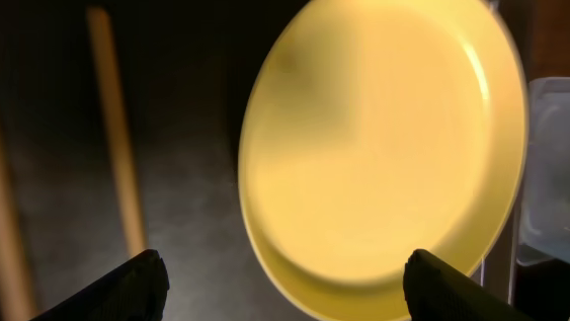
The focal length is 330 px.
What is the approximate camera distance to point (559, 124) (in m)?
0.25

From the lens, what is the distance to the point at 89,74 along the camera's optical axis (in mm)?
121

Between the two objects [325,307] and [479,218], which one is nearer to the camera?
[325,307]

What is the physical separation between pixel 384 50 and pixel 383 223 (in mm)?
98

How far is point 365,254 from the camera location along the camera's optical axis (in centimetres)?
19.4

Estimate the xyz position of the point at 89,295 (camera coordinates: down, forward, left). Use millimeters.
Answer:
(27, 65, 39)

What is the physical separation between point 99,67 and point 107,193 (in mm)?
49

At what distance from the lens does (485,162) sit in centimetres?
21.8

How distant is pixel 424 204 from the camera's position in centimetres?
20.7

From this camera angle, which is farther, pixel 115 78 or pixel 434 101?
pixel 434 101

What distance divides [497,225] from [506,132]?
6.0 cm

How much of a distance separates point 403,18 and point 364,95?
0.05m

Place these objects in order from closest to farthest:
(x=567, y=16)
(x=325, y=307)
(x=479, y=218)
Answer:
(x=325, y=307) < (x=479, y=218) < (x=567, y=16)

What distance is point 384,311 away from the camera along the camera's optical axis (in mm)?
186

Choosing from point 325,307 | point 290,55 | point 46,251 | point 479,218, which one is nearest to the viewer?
point 46,251

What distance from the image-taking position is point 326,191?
175 millimetres

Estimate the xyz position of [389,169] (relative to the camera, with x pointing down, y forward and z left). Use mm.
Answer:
(5, 191, -60)

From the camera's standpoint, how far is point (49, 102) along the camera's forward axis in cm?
11.7

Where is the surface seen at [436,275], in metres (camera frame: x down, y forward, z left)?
(0.027, 0.079, -0.036)

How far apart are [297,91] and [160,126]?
2.54 inches

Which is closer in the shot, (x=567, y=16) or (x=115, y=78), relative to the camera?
(x=115, y=78)

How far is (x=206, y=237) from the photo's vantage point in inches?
5.97

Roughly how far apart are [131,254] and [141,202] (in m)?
0.02
